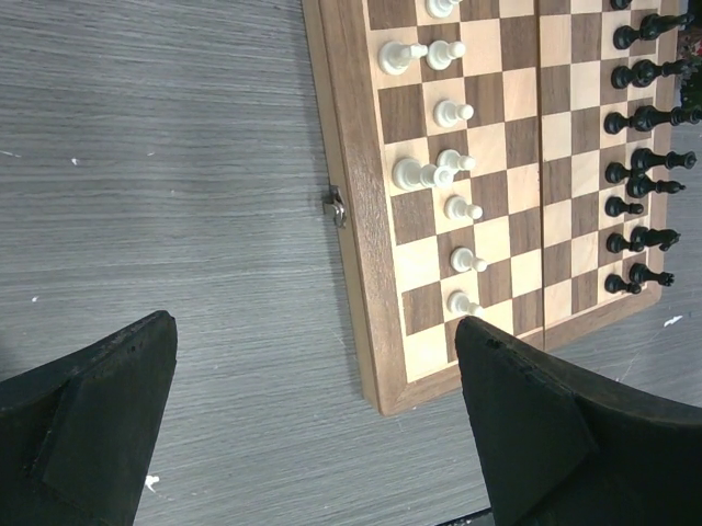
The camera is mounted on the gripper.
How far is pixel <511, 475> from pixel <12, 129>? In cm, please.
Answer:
24.8 centimetres
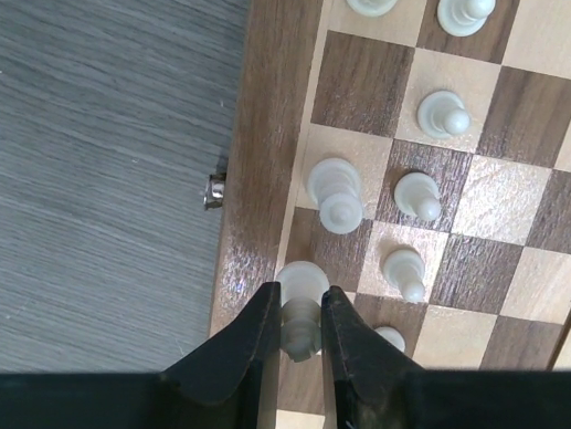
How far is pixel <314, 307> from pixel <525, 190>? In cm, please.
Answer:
9.3 centimetres
